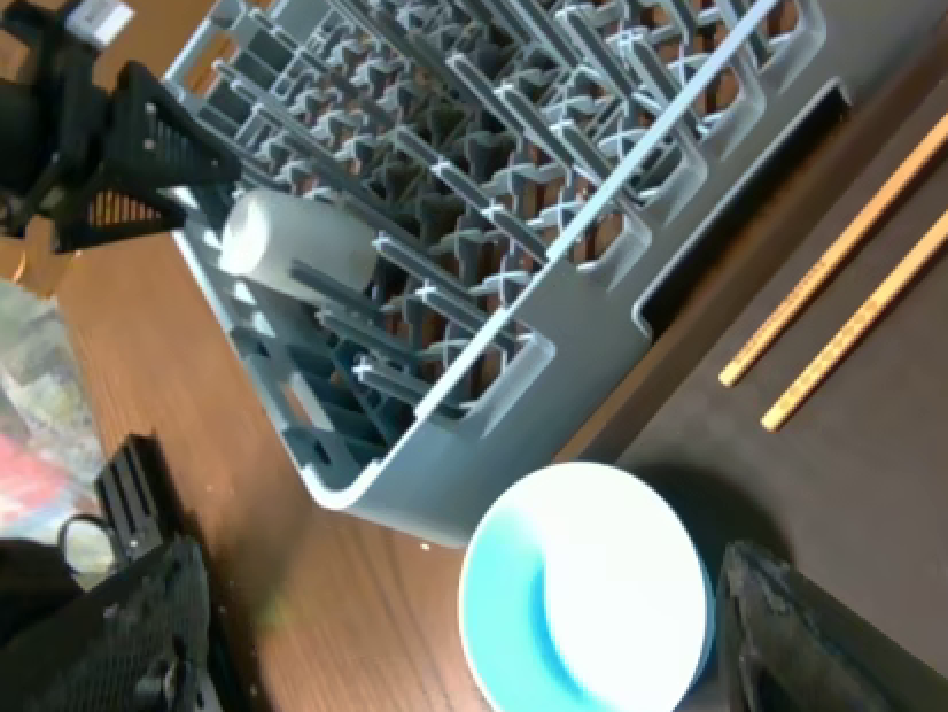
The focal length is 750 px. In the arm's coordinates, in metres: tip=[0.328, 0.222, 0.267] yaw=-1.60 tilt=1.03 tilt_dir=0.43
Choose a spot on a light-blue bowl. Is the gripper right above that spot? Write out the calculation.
Light-blue bowl: pixel (584, 582)
Going straight down, the gripper lands at: (866, 663)
Gap right in the image ≈ -0.118 m
Gap up in the image ≈ 0.039 m
Image right, in the arm's axes = (cos(yaw), sin(yaw)) = (cos(-1.60), sin(-1.60)) = (-0.029, -1.000)
Image up, in the arm's axes = (-sin(yaw), cos(yaw)) = (1.000, -0.029)
Move = gap right * image right + gap up * image up = -0.118 * (-0.029, -1.000) + 0.039 * (1.000, -0.029) = (0.042, 0.117) m
New position = tip + move = (0.328, 0.222) + (0.042, 0.117) = (0.370, 0.339) m
Length of the move = sqrt(0.042^2 + 0.117^2) = 0.124 m
Lined up (within 0.02 m)? 0.124 >= 0.02, so no
